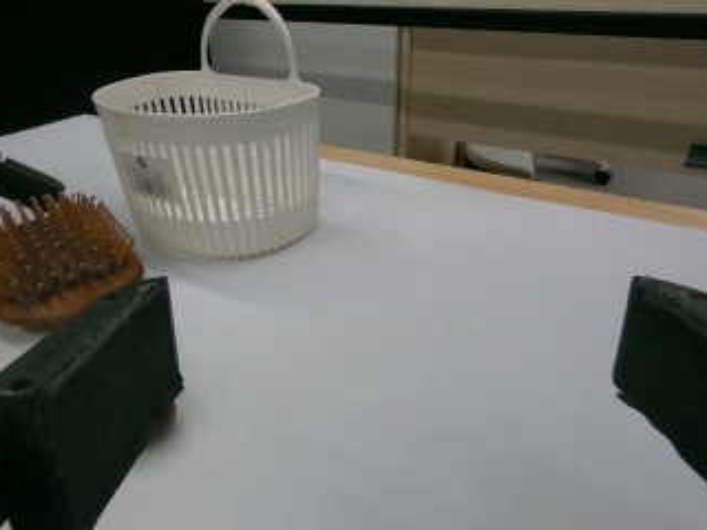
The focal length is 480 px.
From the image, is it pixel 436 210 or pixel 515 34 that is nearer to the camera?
pixel 436 210

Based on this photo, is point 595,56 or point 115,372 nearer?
point 115,372

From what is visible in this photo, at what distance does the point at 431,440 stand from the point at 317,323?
0.319 ft

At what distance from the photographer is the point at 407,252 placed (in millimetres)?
340

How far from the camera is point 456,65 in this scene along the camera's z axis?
55.04 inches

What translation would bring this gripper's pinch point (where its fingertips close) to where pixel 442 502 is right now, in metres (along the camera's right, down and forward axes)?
(0.025, 0.083, 0.067)

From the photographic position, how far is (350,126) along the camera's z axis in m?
1.632

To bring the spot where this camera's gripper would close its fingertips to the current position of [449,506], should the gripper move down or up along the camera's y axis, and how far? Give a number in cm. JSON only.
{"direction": "down", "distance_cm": 8.4}

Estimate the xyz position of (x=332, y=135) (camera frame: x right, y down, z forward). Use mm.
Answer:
(-74, -453, 1681)

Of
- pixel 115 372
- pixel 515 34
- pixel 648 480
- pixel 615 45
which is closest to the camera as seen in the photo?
pixel 115 372

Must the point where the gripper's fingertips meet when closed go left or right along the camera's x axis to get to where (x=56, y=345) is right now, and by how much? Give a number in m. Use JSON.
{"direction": "left", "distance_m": 0.050}

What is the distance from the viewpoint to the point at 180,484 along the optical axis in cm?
18.7

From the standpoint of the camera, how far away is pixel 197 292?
301mm

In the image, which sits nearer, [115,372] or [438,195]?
[115,372]

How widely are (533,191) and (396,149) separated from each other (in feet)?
3.832

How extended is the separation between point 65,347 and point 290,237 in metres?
0.280

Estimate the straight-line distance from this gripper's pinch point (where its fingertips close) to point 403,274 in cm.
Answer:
20.5

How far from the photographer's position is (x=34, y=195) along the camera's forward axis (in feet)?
1.092

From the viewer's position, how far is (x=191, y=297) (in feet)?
0.973

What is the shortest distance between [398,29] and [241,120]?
1290 mm

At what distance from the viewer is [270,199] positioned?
0.320m

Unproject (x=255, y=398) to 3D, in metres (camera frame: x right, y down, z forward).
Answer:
(-0.046, 0.063, 0.226)

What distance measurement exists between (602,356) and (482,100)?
1.310 m

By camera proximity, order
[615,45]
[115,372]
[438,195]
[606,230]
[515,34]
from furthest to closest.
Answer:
[515,34] → [615,45] → [438,195] → [606,230] → [115,372]

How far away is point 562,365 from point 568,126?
128.0cm

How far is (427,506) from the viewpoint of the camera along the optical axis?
0.179 metres

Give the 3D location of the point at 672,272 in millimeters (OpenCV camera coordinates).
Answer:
(209, 5, 313)
